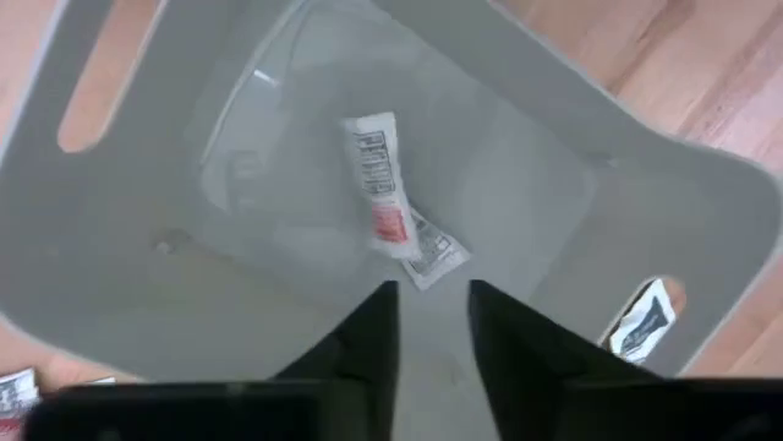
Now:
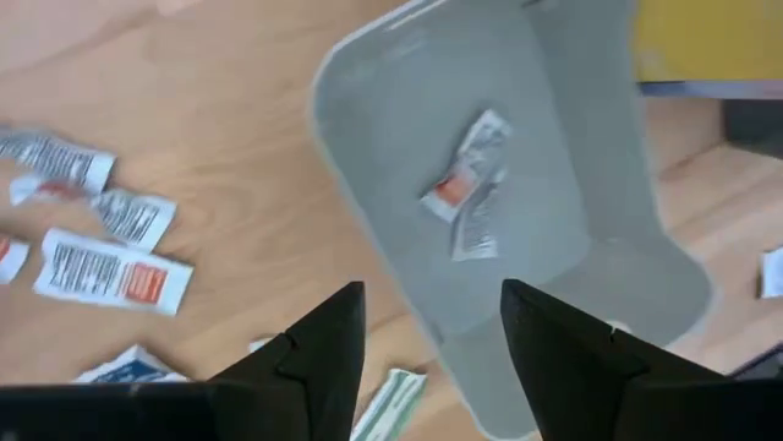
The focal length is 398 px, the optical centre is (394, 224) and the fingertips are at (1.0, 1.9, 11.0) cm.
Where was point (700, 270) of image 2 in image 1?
[756, 166]
